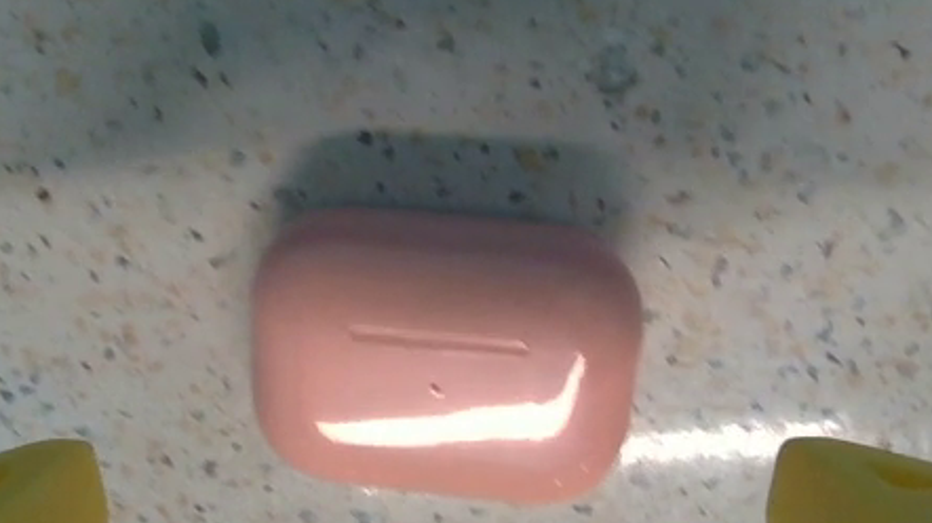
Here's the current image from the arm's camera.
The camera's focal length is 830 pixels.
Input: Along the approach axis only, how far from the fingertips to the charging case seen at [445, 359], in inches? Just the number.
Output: 1.2
